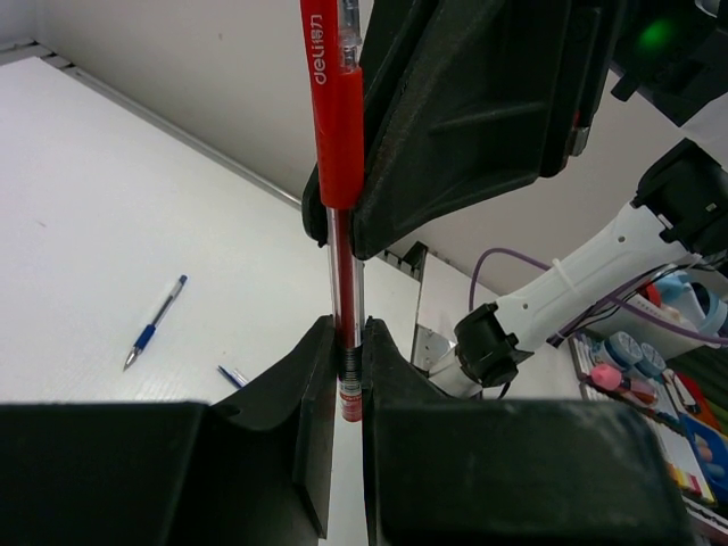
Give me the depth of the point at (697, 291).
41.1 inches.

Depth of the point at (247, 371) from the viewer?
Estimated at 19.9 inches.

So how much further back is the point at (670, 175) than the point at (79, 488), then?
About 15.2 inches further away.

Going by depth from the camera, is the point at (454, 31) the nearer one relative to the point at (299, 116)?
Yes.

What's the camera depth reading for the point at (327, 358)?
4.1 inches, roughly.

